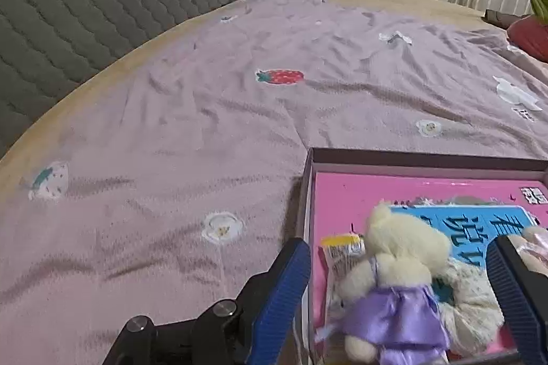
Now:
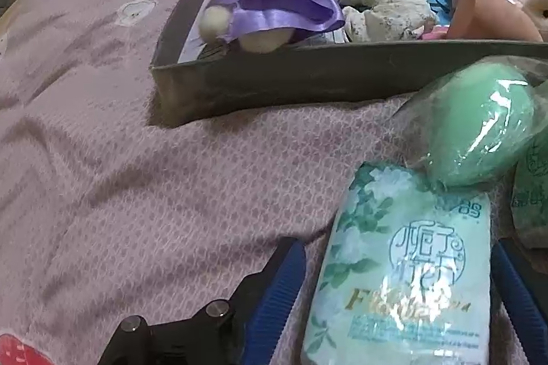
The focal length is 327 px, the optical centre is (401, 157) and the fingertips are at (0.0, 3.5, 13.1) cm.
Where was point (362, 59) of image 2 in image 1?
out of view
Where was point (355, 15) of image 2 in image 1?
[447, 315]
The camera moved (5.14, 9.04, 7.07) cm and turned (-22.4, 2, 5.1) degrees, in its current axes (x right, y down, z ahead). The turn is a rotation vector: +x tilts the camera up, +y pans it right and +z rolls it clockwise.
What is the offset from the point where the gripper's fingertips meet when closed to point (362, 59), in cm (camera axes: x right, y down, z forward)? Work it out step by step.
In image 1: out of view, so can't triangulate
Estimated depth ≈ 12.8 cm
Right of the camera ≈ -1.6 cm
Down from the camera ≈ -4.0 cm
Offset = (right, down, depth) − fingertips = (-1.6, -4.0, 12.8) − (0.0, 3.5, 13.1) = (-1.6, -7.5, -0.3) cm
Would closing now pinch that exact spot? no
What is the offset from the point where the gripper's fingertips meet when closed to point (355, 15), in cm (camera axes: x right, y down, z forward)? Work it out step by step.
In image 1: (447, 315)
Lens distortion: too large to triangulate
Estimated depth ≈ 14.9 cm
Right of the camera ≈ -2.2 cm
Down from the camera ≈ -7.0 cm
Offset = (right, down, depth) − fingertips = (-2.2, -7.0, 14.9) − (0.0, 3.5, 13.1) = (-2.2, -10.5, 1.8) cm
Would closing now pinch that exact spot? no
